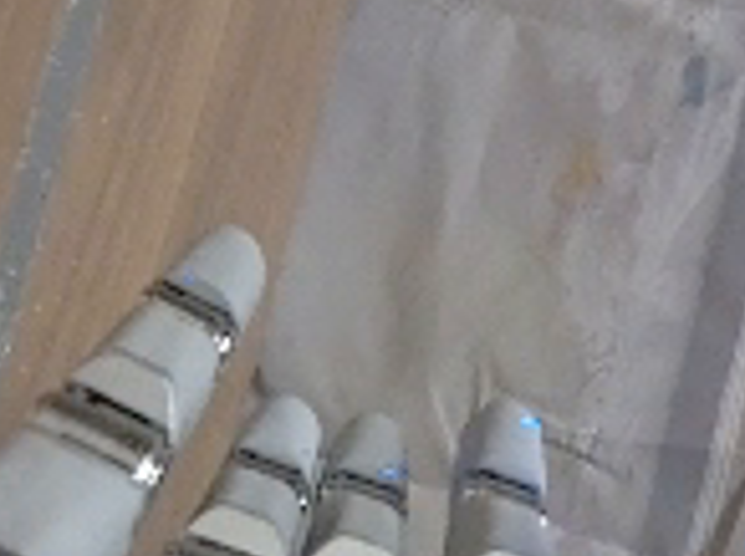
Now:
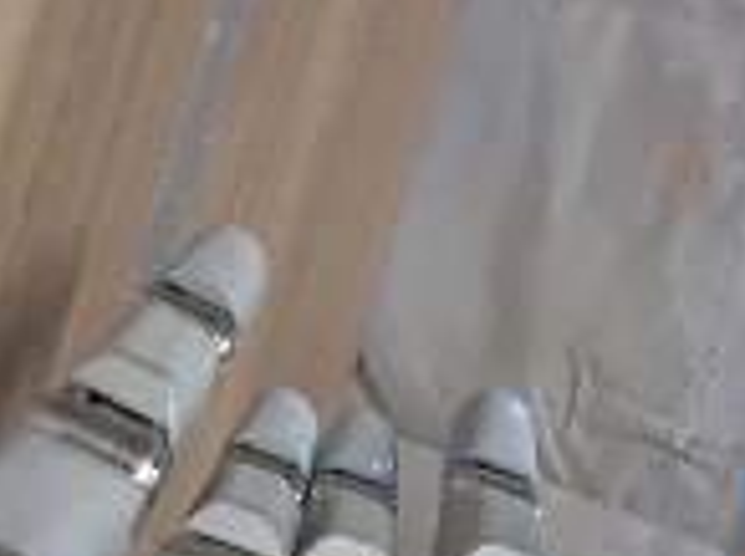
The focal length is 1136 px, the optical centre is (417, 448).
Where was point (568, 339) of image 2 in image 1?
[469, 340]
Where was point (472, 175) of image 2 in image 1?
[365, 184]
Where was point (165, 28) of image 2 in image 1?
out of view
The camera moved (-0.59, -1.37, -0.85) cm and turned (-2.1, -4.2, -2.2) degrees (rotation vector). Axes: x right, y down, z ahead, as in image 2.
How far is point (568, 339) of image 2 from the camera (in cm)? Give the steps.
Same point in image 1: (469, 340)
Lens distortion: small, but non-square pixels can throw off triangulation
Depth by eye ~ 49.0 cm
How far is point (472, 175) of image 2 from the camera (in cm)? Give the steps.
Same point in image 1: (365, 184)
Lens distortion: small, but non-square pixels can throw off triangulation
Depth by eye ~ 49.9 cm
